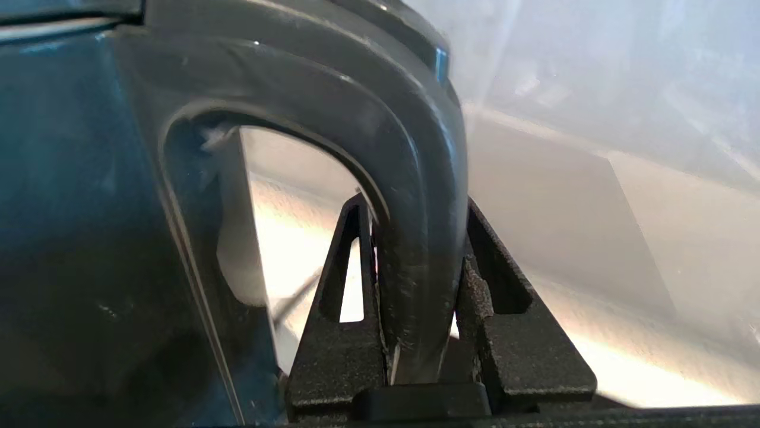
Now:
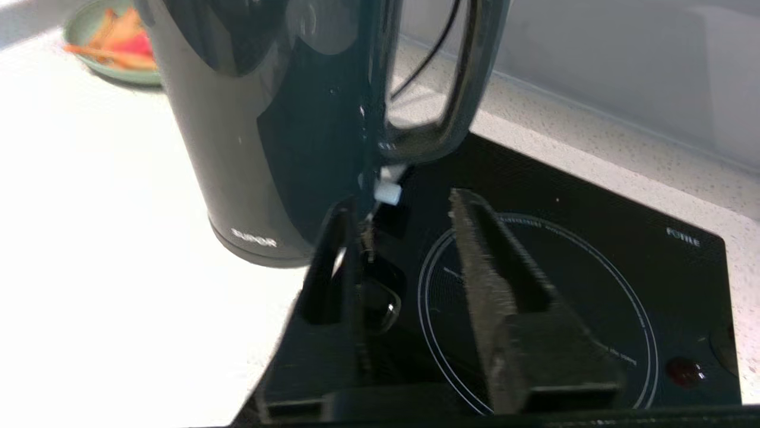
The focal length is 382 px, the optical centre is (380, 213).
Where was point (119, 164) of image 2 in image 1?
out of view
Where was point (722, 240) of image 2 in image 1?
out of view
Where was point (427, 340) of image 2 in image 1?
out of view
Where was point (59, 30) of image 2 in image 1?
out of view
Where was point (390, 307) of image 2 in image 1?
out of view
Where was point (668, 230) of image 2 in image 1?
out of view
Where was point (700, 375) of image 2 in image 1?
out of view
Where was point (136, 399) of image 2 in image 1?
out of view
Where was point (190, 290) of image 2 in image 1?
out of view
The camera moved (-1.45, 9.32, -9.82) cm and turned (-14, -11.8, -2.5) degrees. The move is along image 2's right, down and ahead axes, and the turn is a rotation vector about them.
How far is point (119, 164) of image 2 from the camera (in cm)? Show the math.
Same point in image 1: out of view, so can't triangulate
Estimated depth ≈ 31.0 cm
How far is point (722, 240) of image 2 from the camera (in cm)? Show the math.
Same point in image 1: out of view, so can't triangulate
Estimated depth ≈ 36.6 cm
